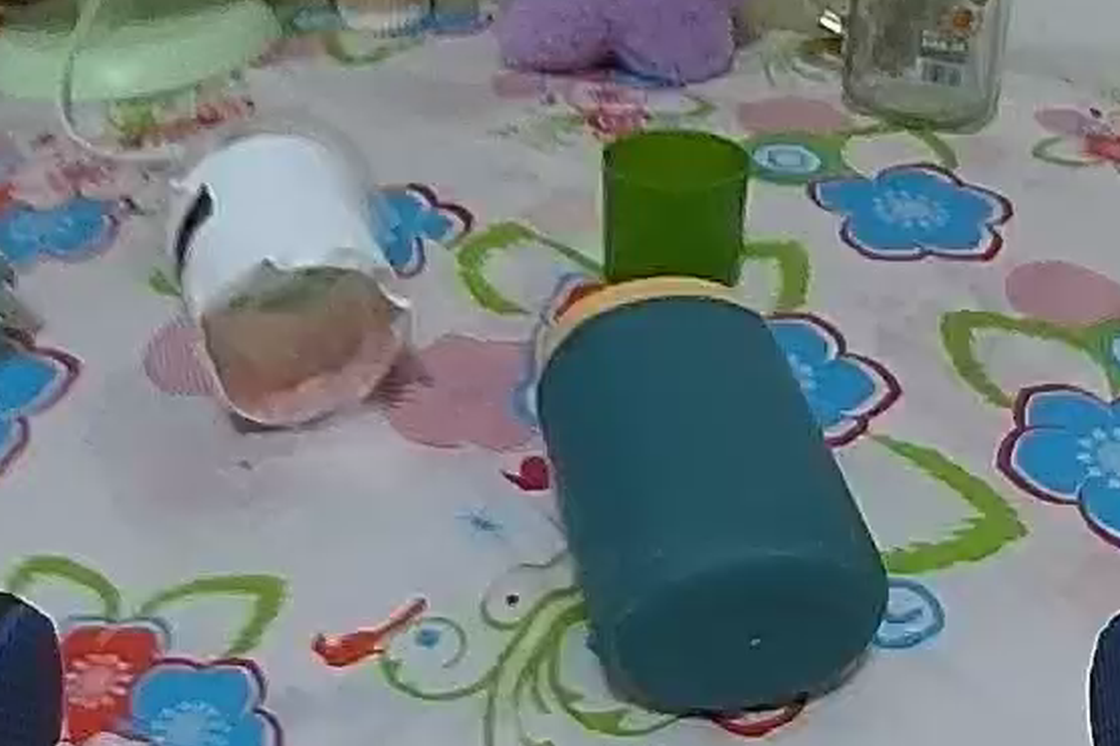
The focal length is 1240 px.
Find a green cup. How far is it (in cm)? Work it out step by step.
Location: (678, 192)
Opposite edges: (603, 203), (745, 211)
Span in the image = sqrt((745 - 603)**2 + (211 - 203)**2) = 142 px
Physical span ~ 5.0 cm
Distance from the camera = focal length * physical span / span in the image = 1240 * 5.0 / 142 = 43.7 cm
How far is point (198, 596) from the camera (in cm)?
30.0
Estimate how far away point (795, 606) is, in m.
0.25
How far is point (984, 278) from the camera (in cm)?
45.5
